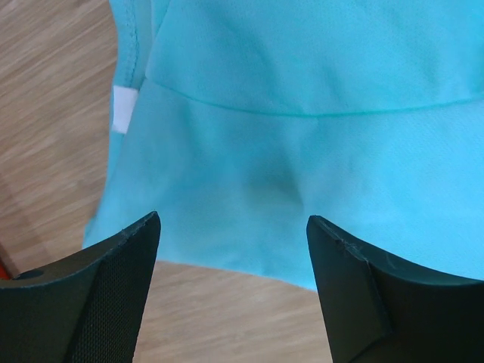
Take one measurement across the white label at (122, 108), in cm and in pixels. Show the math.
True size: about 2.6 cm
Edge pixels: (118, 132), (126, 88)
Size in the image = sqrt((126 - 118)^2 + (132 - 88)^2) = 45 px
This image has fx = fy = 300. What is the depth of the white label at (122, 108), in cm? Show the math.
Depth = focal length * true size / size in the image = 300 * 2.6 / 45 = 17.3 cm
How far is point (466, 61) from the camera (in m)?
0.137
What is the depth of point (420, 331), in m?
0.061
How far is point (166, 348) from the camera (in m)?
0.224
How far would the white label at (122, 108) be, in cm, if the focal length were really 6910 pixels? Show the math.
Depth = focal length * true size / size in the image = 6910 * 2.6 / 45 = 399.2 cm
